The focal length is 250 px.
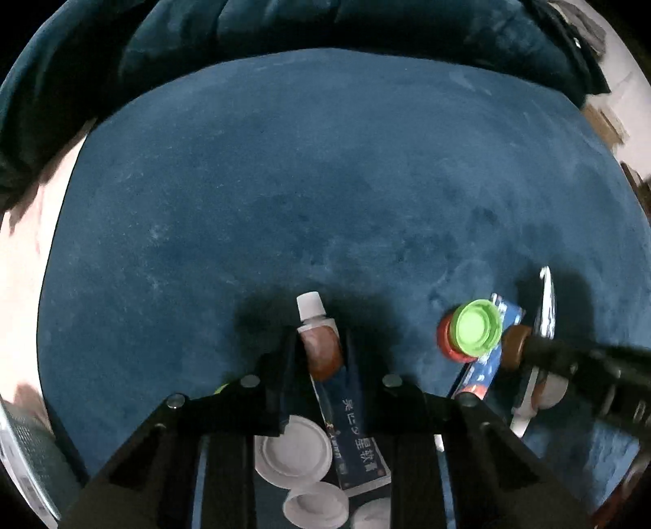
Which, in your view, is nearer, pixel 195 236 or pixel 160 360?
pixel 160 360

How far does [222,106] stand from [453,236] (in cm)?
25.0

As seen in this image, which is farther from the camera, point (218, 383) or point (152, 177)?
point (152, 177)

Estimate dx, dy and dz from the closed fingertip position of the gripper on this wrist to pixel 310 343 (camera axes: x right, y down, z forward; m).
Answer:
(-0.006, -0.002, -0.019)

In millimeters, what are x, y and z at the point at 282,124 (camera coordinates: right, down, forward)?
(-36, -126, 187)

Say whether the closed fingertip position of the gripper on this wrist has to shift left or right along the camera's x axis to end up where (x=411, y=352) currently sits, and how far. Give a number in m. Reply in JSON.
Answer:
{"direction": "right", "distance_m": 0.048}

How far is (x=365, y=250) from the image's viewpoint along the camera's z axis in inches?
5.78

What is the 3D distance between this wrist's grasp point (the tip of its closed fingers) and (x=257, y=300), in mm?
42

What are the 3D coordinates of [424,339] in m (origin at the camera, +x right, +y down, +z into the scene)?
(0.056, 0.038, 0.129)

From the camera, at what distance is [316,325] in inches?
4.51

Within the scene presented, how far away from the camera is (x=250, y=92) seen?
0.690ft

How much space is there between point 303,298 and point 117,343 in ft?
0.466

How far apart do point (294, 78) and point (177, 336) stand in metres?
0.274

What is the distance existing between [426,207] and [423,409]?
131 millimetres

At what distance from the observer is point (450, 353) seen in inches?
4.76

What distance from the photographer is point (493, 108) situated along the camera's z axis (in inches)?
8.15

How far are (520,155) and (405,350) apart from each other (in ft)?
0.764

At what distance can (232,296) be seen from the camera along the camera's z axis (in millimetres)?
139

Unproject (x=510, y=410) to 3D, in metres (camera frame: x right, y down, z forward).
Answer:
(0.117, 0.088, 0.106)

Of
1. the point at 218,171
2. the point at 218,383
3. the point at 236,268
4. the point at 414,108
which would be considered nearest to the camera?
the point at 218,383

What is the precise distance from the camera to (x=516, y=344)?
109mm

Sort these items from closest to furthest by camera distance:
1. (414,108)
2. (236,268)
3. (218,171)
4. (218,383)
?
1. (218,383)
2. (236,268)
3. (218,171)
4. (414,108)

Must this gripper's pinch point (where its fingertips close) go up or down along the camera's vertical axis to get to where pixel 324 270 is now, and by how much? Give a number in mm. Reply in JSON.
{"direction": "up", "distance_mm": 35}

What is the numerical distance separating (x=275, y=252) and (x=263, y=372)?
0.079 meters

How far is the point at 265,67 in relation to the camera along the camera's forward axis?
9.05 inches

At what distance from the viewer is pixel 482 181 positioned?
16.5 centimetres
